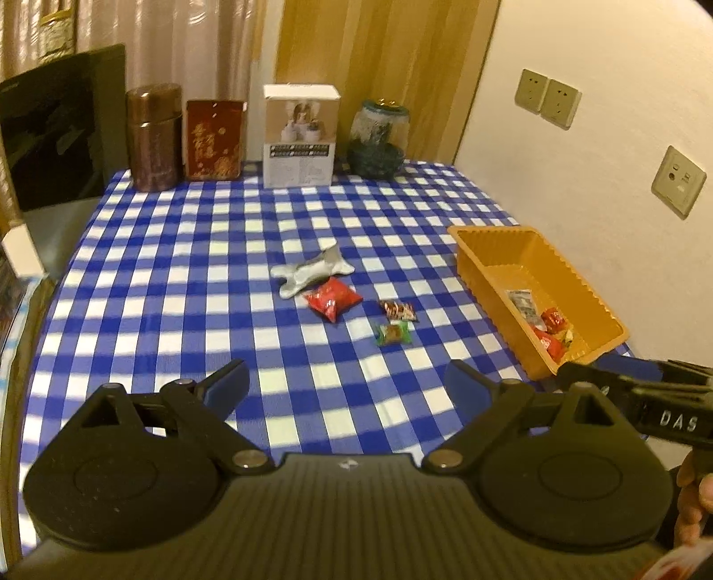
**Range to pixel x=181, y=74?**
43.8 inches

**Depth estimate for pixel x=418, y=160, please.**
32.5 inches

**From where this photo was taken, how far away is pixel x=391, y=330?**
14.9 inches

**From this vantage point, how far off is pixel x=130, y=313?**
13.3 inches

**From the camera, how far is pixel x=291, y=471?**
2.2 inches

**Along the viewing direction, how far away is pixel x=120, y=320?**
12.8 inches

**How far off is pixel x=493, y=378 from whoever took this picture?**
14.1 inches

